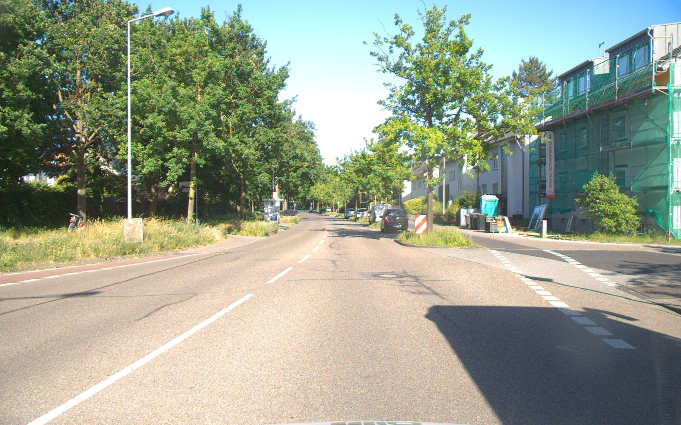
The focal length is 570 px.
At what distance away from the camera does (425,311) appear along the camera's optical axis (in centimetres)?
876

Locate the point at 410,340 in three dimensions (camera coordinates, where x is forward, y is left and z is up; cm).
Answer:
(680, -77, -149)

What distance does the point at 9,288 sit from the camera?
466 inches

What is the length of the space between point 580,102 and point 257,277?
1062 inches

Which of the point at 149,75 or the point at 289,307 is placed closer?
the point at 289,307

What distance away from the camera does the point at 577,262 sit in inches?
604

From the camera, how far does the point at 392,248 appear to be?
2272 cm

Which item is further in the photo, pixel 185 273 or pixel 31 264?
pixel 31 264

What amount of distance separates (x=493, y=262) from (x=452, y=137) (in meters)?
9.02

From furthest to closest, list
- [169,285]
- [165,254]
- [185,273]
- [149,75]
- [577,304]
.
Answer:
1. [149,75]
2. [165,254]
3. [185,273]
4. [169,285]
5. [577,304]

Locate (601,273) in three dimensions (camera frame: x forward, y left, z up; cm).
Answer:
(1337, -597, -144)

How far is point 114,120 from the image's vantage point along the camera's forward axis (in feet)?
98.9

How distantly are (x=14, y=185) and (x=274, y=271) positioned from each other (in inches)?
815

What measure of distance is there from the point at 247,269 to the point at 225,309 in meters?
5.83

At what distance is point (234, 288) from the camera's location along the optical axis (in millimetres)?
11130

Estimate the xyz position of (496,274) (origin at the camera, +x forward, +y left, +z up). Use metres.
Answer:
(13.78, -3.61, -1.50)

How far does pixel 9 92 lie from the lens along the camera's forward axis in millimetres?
21635

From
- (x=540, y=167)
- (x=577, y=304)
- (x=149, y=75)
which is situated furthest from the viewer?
(x=540, y=167)

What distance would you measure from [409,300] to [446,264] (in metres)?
6.80

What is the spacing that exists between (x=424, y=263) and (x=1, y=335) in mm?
11118

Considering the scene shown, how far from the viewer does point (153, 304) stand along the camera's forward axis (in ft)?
31.1

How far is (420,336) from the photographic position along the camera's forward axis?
7030mm

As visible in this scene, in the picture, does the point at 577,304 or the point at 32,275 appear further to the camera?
the point at 32,275
